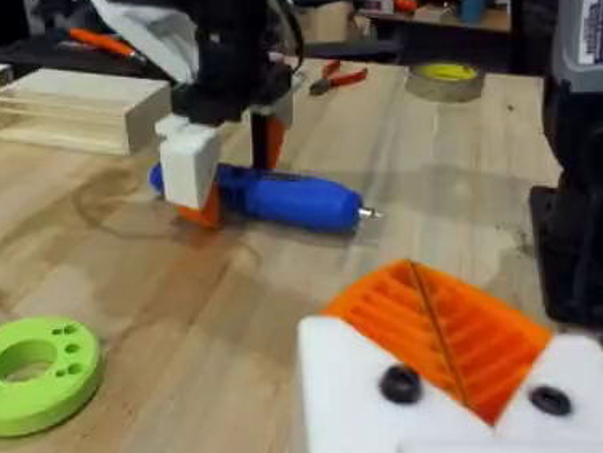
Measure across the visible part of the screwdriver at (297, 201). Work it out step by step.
Physical size ≈ 4.1 cm
Edges: (294, 224), (301, 178)
Size in the image = √((301 - 294)² + (224 - 178)²) = 47 px
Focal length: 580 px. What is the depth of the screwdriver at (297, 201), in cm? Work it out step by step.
Depth = focal length × physical size / size in the image = 580 × 4.1 / 47 = 50.6 cm
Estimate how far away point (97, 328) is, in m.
0.418
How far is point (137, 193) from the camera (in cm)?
58.6
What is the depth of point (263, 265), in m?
0.480
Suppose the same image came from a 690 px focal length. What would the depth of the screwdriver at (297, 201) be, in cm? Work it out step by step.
Depth = focal length × physical size / size in the image = 690 × 4.1 / 47 = 60.2 cm
